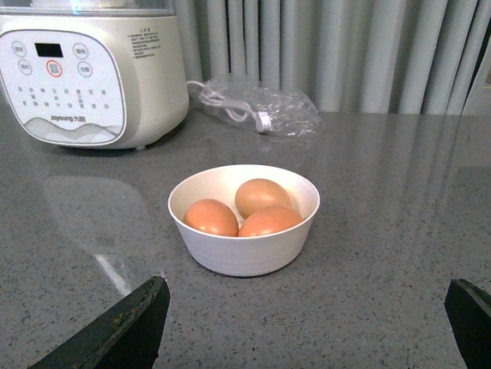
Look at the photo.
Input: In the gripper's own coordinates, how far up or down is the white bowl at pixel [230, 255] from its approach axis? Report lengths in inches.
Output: Move 2.9 in down.
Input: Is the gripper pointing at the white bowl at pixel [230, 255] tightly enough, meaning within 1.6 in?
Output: No.
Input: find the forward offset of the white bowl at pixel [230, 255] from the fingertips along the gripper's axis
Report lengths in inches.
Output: 4.3 in from the fingertips.
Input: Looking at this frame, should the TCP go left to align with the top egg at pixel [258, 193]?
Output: Yes.
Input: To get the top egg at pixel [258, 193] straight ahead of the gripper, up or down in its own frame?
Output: Shift down.
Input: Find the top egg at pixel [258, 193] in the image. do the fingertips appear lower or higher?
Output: In the image, the fingertips appear lower than the top egg at pixel [258, 193].
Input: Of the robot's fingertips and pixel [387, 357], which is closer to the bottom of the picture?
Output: Pixel [387, 357] is closer to the bottom edge than the robot's fingertips.
